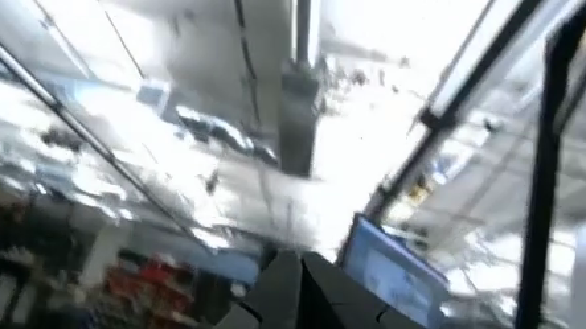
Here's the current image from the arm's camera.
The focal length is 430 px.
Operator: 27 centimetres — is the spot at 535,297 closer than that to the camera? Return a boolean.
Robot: False
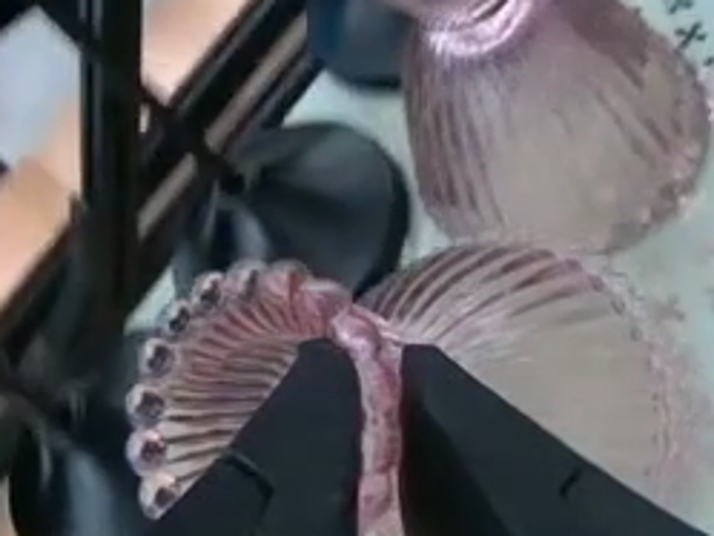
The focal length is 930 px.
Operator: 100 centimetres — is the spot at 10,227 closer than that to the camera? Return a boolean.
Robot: True
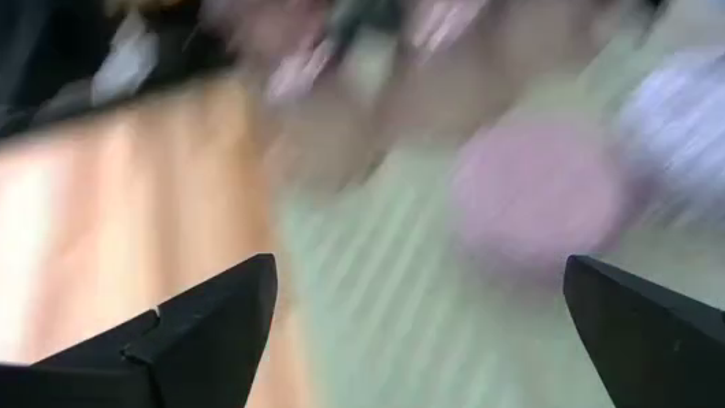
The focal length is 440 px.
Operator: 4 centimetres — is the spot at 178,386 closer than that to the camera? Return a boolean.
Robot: False
